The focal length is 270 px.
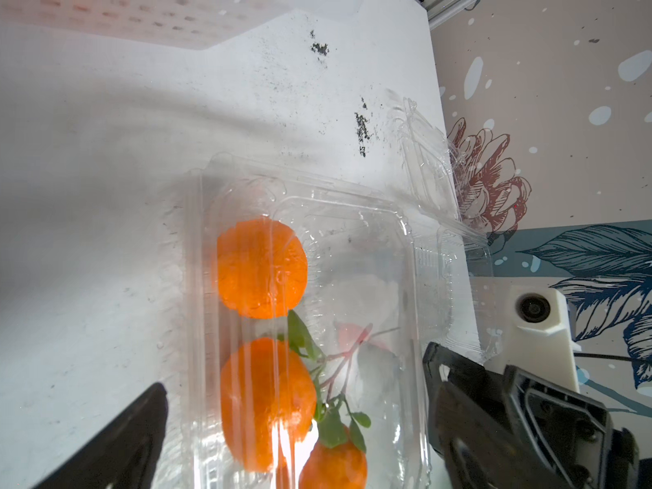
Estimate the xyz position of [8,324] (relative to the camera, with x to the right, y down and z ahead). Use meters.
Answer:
(-0.137, 0.033, 0.106)

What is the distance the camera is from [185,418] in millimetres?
158

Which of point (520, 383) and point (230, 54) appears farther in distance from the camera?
point (230, 54)

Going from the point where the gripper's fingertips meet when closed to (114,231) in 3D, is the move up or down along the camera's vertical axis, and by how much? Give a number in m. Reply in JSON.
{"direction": "up", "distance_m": 0.055}

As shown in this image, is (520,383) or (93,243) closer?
(93,243)

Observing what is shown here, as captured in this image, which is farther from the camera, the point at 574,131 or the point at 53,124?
the point at 574,131

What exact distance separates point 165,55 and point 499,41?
22.69 inches

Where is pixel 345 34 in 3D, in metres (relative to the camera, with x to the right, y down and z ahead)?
(0.021, -0.224, 0.313)

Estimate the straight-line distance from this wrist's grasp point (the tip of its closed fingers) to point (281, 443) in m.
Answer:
0.09

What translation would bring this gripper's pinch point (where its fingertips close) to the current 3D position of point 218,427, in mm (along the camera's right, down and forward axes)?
(-60, 61, 76)

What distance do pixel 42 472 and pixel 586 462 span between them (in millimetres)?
273

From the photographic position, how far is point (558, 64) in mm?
466

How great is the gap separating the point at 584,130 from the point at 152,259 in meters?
0.61

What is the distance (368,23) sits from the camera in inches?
13.93

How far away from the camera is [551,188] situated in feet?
1.65

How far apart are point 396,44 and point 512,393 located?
0.43 meters

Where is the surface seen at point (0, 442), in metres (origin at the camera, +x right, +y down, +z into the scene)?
(-0.135, 0.077, 0.102)

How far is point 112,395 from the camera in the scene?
0.13 metres

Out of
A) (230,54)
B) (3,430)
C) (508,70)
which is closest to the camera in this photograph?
(3,430)

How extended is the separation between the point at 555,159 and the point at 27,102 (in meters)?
0.64

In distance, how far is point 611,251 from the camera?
0.47 metres

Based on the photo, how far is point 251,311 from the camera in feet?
0.53

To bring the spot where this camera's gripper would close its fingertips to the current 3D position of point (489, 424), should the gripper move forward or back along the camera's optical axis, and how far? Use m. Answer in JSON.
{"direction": "back", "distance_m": 0.017}

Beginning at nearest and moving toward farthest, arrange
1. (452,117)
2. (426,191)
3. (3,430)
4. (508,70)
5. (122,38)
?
(3,430)
(122,38)
(426,191)
(508,70)
(452,117)

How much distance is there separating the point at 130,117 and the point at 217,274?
0.10 metres

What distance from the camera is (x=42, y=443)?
112mm

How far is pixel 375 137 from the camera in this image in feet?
1.12
